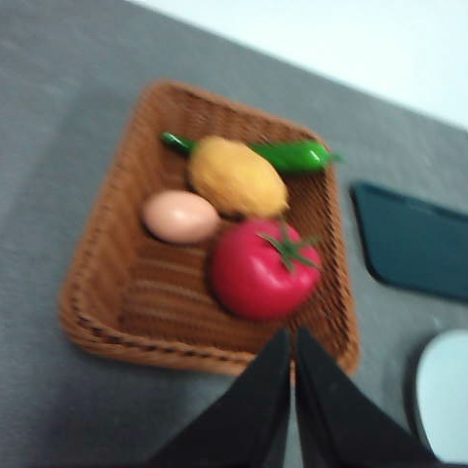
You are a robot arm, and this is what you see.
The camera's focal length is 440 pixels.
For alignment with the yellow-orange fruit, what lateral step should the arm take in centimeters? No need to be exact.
5 left

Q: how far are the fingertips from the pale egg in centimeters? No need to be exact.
24

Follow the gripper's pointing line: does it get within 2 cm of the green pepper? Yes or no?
yes

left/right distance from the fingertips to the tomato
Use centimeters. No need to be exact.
2 left

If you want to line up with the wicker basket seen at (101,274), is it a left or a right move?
left

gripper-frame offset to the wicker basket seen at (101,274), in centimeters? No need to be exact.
13 left / 6 down / 16 forward

